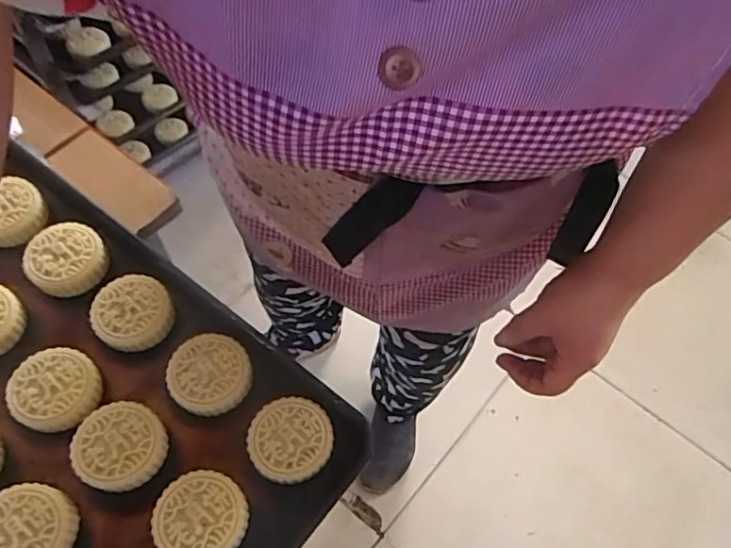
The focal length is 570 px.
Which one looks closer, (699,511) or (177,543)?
(177,543)

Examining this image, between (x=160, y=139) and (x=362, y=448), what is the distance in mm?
1098

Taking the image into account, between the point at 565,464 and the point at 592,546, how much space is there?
168mm

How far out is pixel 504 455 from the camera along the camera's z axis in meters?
1.179

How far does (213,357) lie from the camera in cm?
51.0

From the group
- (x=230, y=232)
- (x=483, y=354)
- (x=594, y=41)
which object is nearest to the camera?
(x=594, y=41)

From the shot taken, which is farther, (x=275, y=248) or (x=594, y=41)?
(x=275, y=248)

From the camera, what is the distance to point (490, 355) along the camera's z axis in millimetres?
1266

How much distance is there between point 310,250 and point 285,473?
21.0cm

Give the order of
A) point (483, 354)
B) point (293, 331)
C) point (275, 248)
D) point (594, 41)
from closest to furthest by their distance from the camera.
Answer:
point (594, 41)
point (275, 248)
point (293, 331)
point (483, 354)

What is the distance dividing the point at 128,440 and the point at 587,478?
100.5cm

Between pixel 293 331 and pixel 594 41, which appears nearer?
pixel 594 41

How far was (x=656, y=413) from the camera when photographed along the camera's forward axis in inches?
48.94

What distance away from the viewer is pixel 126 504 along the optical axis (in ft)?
1.548

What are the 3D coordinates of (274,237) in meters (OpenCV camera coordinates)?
(-0.092, -0.035, 0.589)

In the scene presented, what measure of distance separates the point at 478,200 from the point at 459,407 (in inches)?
34.43

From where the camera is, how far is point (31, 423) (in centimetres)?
48.6

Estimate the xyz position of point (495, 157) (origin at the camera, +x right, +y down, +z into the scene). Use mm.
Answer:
(62, -54, 272)

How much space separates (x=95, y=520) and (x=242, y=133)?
36.7cm

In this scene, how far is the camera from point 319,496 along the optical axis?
18.03 inches

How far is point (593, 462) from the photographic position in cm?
117.6

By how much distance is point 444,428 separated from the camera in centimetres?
118.5

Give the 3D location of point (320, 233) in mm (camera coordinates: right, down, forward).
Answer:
(-38, -33, 495)
